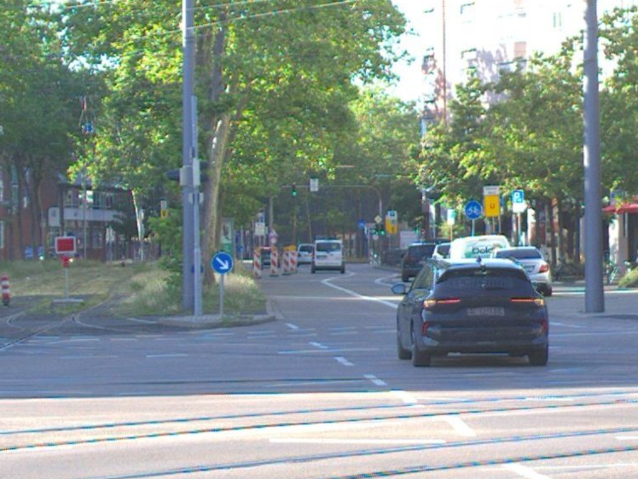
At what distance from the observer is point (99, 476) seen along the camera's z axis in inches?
797

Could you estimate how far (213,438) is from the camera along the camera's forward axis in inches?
926

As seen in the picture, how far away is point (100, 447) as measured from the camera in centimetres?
2255

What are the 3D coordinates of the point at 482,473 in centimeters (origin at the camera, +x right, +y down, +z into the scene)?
(112, 160, 2002)

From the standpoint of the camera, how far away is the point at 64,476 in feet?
66.1

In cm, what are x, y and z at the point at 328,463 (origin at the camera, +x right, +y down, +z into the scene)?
(7, 159, 2088)

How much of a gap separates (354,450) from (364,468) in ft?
5.78

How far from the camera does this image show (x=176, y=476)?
67.0ft

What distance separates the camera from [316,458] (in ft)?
71.5

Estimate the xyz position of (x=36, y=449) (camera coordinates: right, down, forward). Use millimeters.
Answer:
(-2217, 1635, 23049)

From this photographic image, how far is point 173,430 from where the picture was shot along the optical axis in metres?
25.1

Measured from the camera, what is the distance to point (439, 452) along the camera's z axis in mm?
21615

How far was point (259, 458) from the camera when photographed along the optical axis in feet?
70.8
